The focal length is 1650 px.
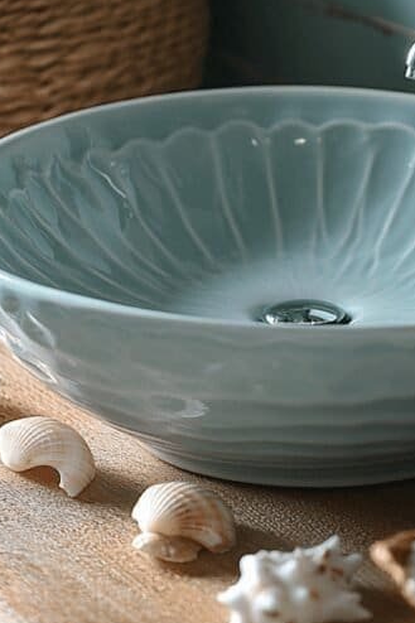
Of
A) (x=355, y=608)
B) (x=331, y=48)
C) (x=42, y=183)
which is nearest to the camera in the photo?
(x=355, y=608)

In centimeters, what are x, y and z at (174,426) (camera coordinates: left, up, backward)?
(2, -6, -82)

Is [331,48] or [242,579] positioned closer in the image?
[242,579]

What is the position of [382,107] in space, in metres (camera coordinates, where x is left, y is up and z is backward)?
(-0.12, 0.13, -1.08)

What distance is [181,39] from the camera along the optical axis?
129cm

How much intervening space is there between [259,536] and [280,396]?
108mm

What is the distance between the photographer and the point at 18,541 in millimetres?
843

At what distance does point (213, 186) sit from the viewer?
108 cm

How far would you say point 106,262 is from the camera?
3.31 ft

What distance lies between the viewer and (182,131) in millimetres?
1084

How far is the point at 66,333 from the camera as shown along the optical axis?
80 cm

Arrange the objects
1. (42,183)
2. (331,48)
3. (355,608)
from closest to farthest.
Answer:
1. (355,608)
2. (42,183)
3. (331,48)

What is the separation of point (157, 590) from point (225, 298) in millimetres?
252

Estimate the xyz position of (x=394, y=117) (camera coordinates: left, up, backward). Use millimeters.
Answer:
(-123, 128, -1078)

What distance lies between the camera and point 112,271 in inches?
39.6

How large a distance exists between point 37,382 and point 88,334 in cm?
25

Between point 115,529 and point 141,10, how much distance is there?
0.51 metres

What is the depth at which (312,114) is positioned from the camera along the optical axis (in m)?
1.09

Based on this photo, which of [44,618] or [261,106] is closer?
[44,618]

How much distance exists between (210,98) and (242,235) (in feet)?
0.32

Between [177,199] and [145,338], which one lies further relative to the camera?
[177,199]

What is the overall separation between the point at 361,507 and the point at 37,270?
0.24 meters

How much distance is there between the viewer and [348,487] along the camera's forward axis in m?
0.89
